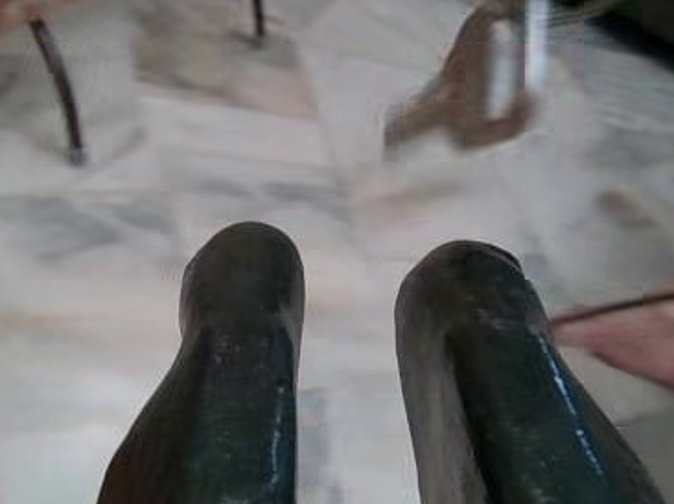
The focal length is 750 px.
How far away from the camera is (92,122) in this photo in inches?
43.65

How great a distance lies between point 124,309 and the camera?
0.922 m

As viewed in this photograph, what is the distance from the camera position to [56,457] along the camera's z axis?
796mm

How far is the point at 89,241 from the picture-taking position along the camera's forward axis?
96.8 centimetres

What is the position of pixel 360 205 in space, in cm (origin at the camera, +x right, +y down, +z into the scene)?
(3.4, -7.3, 115.4)

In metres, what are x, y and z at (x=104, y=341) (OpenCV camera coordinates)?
(-0.284, 0.108, 0.888)

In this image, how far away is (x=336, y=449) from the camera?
89.4cm

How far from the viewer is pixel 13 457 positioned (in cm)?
78.5

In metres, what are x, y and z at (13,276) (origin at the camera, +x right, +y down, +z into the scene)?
(-0.405, 0.031, 0.907)

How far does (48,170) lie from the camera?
3.363 ft

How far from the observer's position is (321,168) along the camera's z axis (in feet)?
3.875

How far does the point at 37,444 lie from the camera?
2.619 feet
